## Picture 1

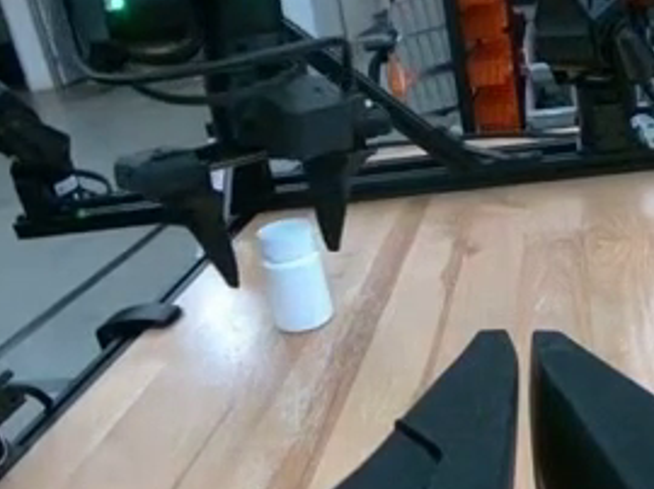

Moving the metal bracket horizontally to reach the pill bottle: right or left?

Right.

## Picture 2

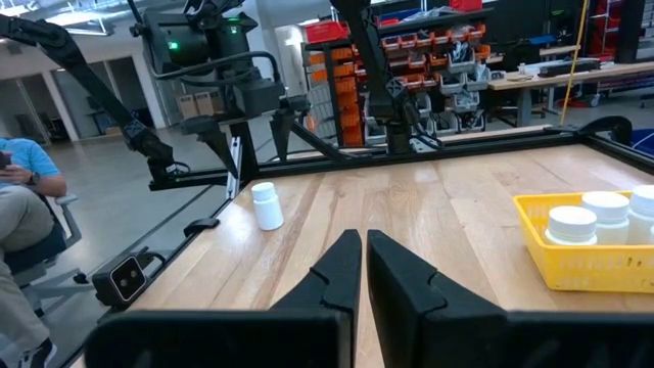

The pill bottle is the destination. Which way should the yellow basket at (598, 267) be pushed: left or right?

Left.

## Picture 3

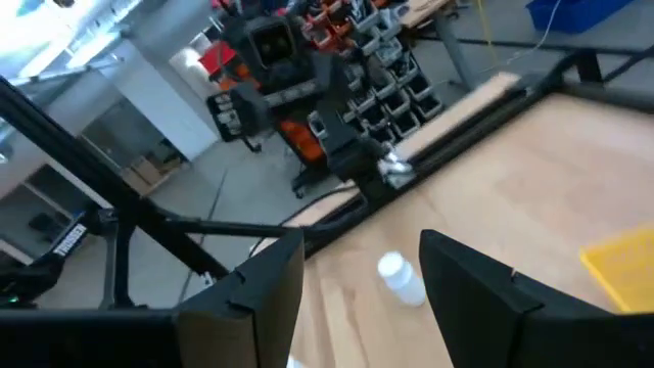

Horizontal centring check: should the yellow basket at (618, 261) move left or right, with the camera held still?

Left.

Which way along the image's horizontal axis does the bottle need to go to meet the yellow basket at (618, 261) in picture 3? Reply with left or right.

Right.

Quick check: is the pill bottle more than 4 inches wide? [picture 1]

No.

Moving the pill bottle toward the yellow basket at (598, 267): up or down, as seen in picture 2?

Down.

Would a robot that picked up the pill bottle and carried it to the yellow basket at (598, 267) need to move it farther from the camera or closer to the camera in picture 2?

Closer.

